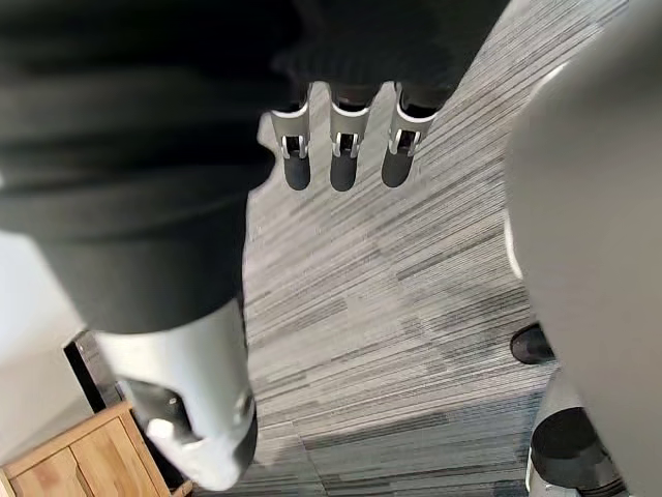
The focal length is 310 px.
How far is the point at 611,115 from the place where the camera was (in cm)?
11.1

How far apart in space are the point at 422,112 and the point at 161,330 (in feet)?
0.373

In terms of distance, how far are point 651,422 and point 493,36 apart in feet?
1.999

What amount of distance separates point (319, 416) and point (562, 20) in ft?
2.999

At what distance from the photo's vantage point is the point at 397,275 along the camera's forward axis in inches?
25.05

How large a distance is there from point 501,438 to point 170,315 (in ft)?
2.384

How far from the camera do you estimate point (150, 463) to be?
97.9cm

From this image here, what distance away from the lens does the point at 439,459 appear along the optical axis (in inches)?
25.93

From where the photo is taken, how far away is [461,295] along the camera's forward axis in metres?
0.587

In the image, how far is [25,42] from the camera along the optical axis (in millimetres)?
37

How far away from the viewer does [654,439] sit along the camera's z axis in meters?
0.099

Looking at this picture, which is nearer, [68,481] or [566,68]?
[566,68]

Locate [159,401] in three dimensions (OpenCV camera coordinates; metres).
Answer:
(-0.038, 0.032, 0.072)

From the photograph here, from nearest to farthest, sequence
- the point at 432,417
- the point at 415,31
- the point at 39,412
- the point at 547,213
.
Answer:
the point at 415,31
the point at 547,213
the point at 432,417
the point at 39,412

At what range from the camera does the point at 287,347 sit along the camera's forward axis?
2.644 feet

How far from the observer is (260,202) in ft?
2.503

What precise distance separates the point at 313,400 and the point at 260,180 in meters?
0.821

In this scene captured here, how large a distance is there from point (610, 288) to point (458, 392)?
1.950ft

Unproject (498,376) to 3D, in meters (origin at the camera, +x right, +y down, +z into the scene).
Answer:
(0.326, 0.216, 0.581)

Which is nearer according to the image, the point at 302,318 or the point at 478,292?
the point at 478,292

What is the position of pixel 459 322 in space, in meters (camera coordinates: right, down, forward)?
(0.262, 0.119, 0.597)

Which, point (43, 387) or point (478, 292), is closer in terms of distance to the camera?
point (478, 292)

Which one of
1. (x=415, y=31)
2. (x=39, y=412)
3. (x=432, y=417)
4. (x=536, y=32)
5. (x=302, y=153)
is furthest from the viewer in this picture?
(x=39, y=412)
